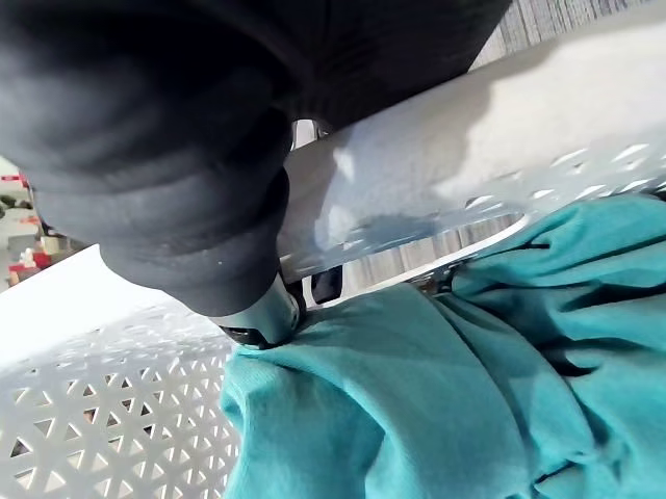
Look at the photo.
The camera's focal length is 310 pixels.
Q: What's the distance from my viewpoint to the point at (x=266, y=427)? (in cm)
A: approximately 8.5 cm
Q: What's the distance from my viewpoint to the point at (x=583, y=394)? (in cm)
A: approximately 10.1 cm
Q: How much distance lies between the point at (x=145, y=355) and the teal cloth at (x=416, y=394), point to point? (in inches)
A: approximately 5.9 in
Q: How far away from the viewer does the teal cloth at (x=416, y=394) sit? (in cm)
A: approximately 9.2 cm
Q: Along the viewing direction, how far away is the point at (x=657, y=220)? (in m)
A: approximately 0.096 m
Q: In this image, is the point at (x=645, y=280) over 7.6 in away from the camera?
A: no
